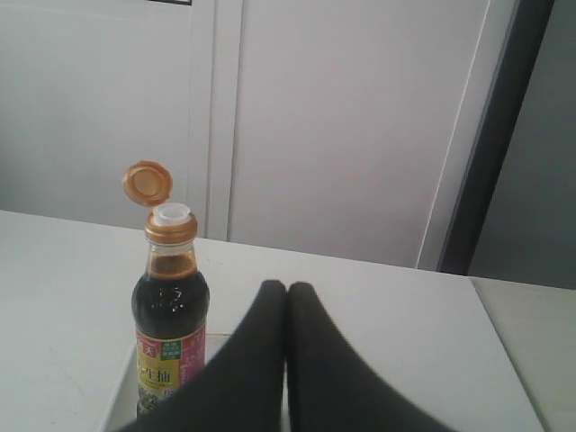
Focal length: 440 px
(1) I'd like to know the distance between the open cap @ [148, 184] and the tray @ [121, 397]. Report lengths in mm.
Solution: About 249 mm
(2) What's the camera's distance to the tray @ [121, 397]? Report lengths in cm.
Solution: About 47.0 cm
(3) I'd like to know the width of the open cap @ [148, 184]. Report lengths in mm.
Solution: About 39 mm
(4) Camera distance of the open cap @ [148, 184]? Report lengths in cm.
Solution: About 37.1 cm
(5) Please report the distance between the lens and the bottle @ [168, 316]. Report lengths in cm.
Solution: About 36.5 cm
